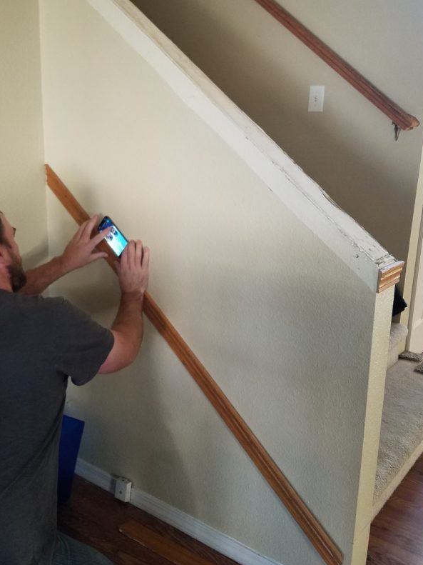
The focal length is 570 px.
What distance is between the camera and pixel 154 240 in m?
1.68

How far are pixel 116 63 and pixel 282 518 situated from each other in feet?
4.48

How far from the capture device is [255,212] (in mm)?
1448

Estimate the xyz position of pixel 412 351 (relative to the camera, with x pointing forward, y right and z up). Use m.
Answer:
(2.97, 1.06, -0.36)

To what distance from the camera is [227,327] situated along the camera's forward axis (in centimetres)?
159

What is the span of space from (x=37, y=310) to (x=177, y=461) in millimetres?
853

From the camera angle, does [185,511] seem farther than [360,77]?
No

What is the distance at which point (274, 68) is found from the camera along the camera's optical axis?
2686mm

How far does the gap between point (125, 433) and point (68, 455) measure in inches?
7.8

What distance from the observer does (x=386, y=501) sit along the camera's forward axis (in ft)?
6.74

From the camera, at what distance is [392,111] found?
230 centimetres

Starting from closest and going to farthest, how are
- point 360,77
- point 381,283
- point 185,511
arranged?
1. point 381,283
2. point 185,511
3. point 360,77

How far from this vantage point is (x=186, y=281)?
164cm

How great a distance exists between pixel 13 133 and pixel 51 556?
1186mm

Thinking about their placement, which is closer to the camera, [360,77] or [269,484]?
[269,484]

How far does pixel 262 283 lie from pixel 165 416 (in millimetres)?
584

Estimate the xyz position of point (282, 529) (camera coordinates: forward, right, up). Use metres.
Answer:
(1.61, 0.20, -0.68)

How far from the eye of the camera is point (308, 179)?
1374mm

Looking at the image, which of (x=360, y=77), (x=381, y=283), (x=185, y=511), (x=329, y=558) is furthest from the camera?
(x=360, y=77)

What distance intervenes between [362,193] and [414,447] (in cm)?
113

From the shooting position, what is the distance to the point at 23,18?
1.70 metres

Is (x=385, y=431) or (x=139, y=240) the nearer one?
(x=139, y=240)

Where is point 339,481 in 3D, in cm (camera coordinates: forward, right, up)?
(147, 33, -50)
